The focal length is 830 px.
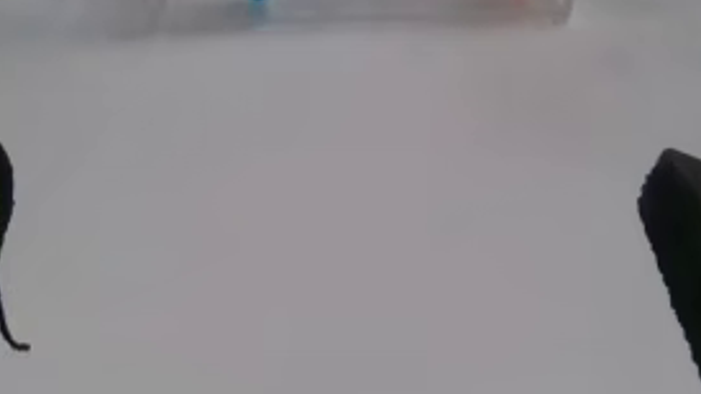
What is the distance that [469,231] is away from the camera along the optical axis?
1.115 feet

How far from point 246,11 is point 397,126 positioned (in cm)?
13.5

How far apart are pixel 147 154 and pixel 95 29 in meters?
0.126

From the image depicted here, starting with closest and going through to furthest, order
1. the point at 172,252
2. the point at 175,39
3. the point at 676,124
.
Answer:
the point at 172,252 → the point at 676,124 → the point at 175,39

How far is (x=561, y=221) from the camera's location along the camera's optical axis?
347mm

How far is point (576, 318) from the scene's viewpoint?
308 millimetres

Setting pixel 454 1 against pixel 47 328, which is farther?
pixel 454 1

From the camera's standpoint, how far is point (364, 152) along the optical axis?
1.234ft

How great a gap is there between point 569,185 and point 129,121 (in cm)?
20.1

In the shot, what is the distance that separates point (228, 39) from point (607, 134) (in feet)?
0.652

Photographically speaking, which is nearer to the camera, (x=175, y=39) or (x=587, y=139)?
(x=587, y=139)

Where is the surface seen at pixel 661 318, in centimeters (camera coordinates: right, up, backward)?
(11.0, -4.3, -31.0)

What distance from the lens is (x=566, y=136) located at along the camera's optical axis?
39.1cm

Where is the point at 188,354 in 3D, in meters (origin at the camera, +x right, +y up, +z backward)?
(-0.057, -0.055, -0.284)

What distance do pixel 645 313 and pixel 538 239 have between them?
4.9cm

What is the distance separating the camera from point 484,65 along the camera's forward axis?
43.7 cm

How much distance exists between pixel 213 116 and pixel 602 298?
0.191 metres

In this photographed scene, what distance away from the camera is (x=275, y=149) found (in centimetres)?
37.5

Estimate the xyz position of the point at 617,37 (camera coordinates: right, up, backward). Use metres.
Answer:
(0.142, 0.086, -0.465)

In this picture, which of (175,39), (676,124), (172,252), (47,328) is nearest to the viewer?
(47,328)

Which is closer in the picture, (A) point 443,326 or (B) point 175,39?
(A) point 443,326

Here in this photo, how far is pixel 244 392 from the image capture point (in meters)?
0.274

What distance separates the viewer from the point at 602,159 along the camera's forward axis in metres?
0.380
